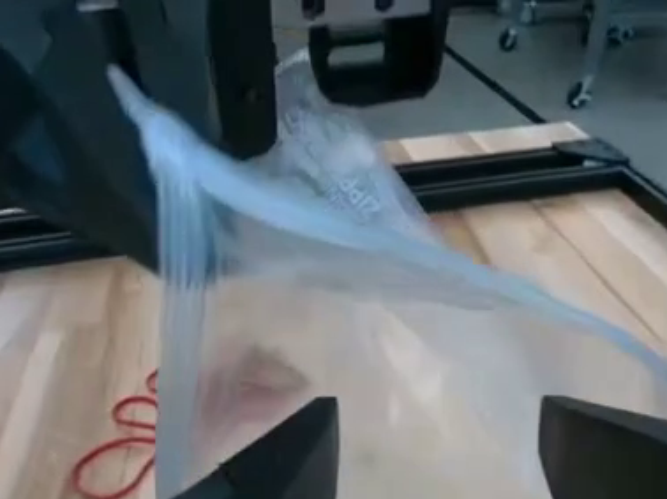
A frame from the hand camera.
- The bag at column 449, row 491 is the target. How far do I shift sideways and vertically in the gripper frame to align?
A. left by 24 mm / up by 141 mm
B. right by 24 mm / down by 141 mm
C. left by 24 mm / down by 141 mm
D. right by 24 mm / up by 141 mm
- B
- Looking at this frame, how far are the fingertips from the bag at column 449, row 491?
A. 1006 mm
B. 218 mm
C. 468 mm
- B
